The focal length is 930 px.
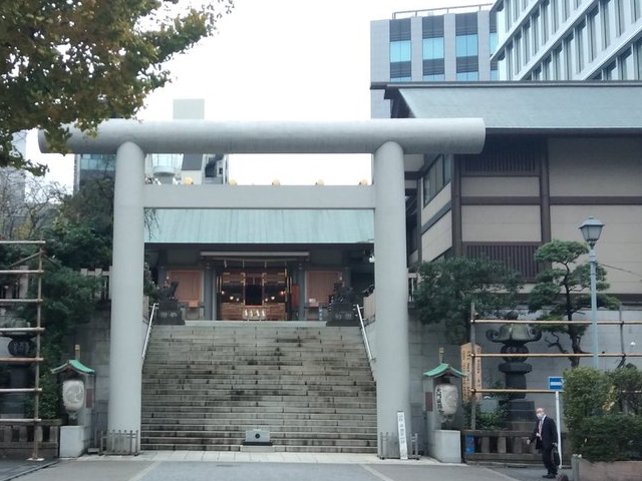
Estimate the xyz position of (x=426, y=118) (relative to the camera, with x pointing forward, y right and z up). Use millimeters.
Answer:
(27214, 2965, 3453)

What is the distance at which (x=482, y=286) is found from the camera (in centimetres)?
2564

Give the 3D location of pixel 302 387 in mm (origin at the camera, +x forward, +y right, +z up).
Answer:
(28156, -573, -4451)

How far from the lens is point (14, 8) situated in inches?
342

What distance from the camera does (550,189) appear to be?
29.7 meters

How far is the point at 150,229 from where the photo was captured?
3916cm

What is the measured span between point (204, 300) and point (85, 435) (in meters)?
18.0

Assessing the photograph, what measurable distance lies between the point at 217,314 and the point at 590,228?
24242mm

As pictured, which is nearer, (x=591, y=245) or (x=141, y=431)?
(x=591, y=245)

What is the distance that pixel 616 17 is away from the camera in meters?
54.1

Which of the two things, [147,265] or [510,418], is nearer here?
[510,418]

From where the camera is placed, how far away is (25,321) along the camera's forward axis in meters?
24.6

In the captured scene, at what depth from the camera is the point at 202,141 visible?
23.9m

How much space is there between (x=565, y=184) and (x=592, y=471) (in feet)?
42.8

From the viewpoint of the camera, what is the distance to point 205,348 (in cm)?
3053

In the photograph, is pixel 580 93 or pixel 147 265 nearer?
pixel 580 93

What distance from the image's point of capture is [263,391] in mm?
27852

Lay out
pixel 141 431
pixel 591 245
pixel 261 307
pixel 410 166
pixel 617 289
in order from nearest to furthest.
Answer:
1. pixel 591 245
2. pixel 141 431
3. pixel 617 289
4. pixel 410 166
5. pixel 261 307

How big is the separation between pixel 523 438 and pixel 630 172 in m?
10.8

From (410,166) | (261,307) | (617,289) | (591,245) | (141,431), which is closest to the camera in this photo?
(591,245)

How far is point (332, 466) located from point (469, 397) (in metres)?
4.72

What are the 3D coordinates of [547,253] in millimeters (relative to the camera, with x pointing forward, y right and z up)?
(25354, 5903, -352)

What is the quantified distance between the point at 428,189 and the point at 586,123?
262 inches
